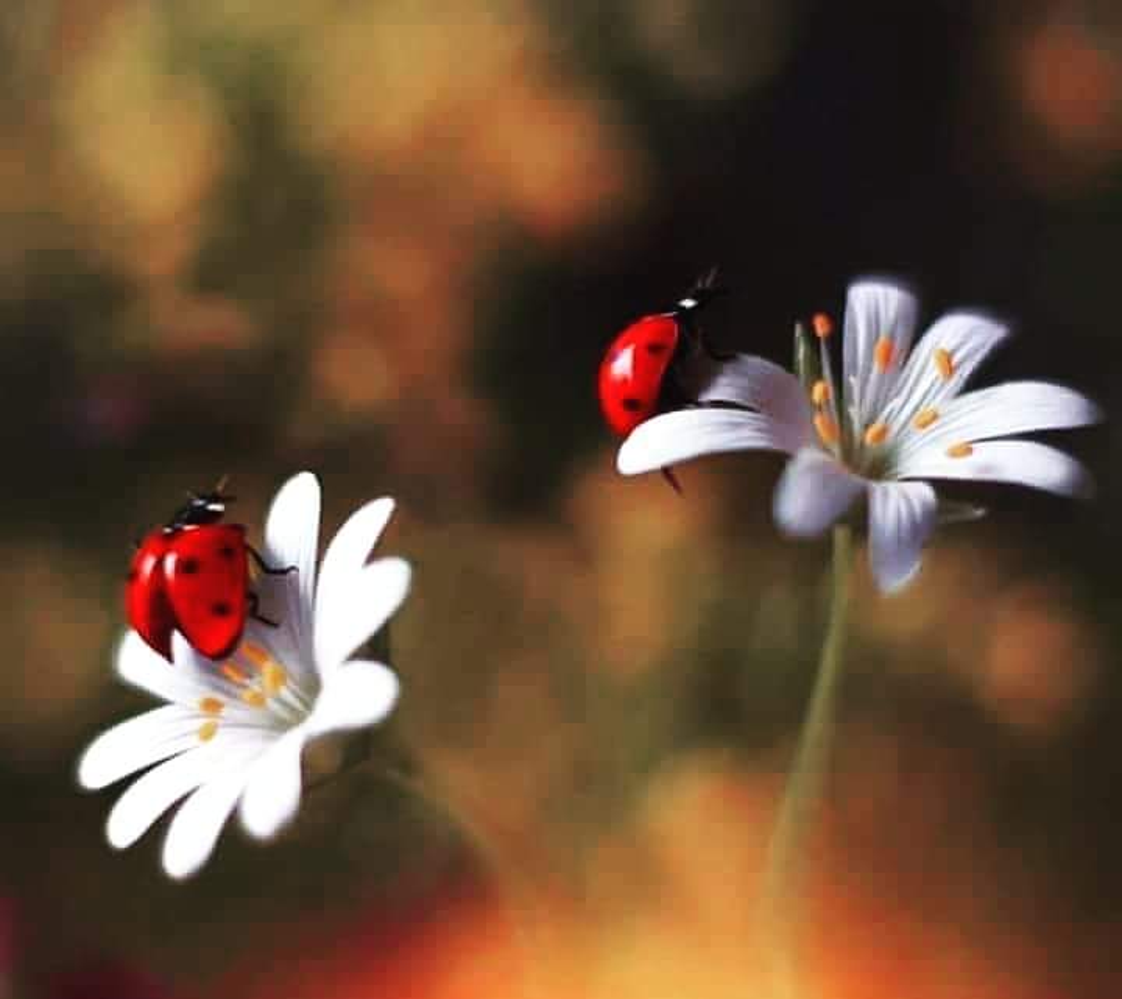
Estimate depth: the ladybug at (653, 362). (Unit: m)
0.106 meters
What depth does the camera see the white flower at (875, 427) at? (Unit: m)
0.103 meters
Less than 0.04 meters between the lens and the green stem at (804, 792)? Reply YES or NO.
NO
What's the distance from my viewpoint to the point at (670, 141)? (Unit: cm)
11.4 centimeters
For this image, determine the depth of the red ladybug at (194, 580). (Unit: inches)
4.2 inches
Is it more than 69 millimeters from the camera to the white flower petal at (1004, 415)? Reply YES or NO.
YES
